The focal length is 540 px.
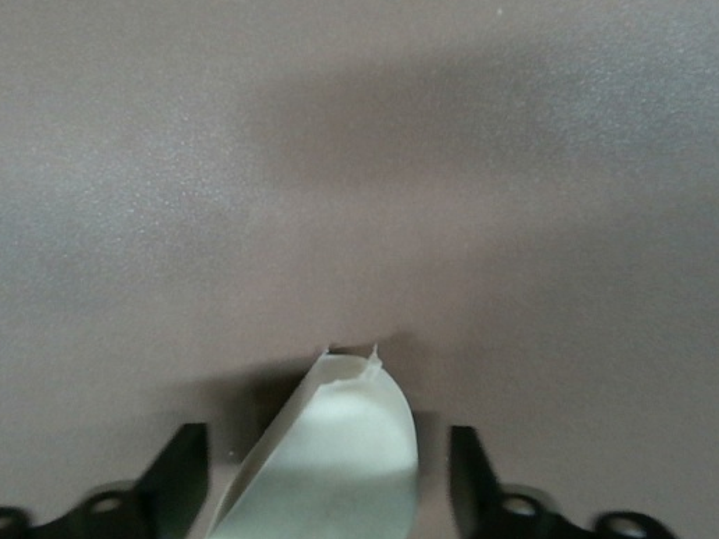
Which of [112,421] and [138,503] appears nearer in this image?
[138,503]

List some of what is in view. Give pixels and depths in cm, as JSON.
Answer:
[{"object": "bun", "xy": [322, 482], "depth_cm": 13.5}]

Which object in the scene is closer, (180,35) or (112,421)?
(180,35)

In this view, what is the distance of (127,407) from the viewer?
162mm

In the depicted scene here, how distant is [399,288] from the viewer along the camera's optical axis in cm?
15.5

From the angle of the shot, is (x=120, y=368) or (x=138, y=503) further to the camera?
(x=120, y=368)

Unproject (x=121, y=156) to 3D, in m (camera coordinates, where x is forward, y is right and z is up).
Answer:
(0.146, -0.065, 0.031)

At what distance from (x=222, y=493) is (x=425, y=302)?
8.7 cm

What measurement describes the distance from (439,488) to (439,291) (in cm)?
6.3

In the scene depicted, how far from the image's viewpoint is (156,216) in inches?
5.90

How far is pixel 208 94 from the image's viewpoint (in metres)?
0.143

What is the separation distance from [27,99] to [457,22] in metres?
0.116

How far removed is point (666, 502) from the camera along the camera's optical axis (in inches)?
6.71

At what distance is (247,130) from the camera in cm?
14.5

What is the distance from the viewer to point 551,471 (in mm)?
168

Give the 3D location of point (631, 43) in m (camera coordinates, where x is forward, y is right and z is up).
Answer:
(0.142, 0.073, 0.060)

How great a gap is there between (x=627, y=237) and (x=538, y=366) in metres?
0.045

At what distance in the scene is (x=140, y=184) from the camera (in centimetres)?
14.8
